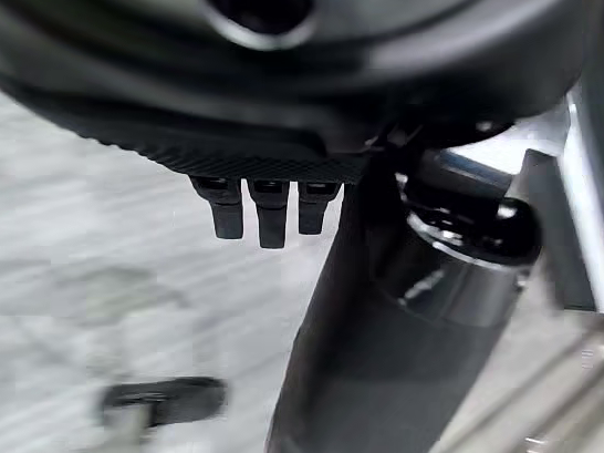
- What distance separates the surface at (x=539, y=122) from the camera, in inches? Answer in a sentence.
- The surface at (x=539, y=122) sits about 2.2 inches away.
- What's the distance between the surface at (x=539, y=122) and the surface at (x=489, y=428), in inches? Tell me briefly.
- About 38.8 inches, straight-line.
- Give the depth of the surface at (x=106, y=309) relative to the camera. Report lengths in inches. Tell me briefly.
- Looks like 21.3 inches.
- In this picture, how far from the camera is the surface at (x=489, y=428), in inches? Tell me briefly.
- Close to 30.9 inches.
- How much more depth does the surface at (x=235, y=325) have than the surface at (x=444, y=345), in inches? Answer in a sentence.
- It's 21.4 inches deeper.
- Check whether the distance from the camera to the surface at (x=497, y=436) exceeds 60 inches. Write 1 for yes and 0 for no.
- 0
